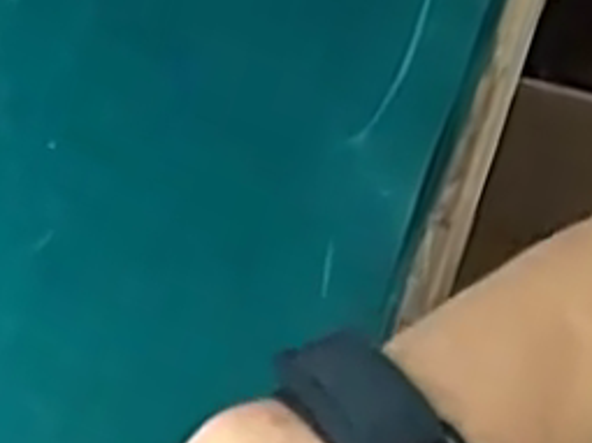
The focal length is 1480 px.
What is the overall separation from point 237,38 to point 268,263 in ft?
0.262

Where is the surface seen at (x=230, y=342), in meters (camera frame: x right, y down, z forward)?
(-0.018, 0.033, 0.404)

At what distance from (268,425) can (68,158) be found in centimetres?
13.0

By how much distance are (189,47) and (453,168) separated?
0.088 meters

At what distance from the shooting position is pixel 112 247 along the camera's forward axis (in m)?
0.416

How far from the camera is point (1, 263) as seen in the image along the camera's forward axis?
41.2 cm

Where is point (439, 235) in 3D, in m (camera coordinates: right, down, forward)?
(0.040, 0.004, 0.428)

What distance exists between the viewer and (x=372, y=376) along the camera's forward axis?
33.2 centimetres

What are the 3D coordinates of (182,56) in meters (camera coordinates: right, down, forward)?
(-0.035, -0.050, 0.454)

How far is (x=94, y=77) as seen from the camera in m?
0.446

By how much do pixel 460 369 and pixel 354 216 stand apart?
9.6 cm

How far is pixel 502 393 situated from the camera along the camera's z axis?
331 mm

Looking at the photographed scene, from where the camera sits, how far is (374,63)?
1.479 ft

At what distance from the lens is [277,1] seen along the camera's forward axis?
18.31 inches

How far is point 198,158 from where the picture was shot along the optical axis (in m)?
0.430

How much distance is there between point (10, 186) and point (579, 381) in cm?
17.4

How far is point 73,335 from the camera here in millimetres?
405

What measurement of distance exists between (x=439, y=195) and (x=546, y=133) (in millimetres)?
547
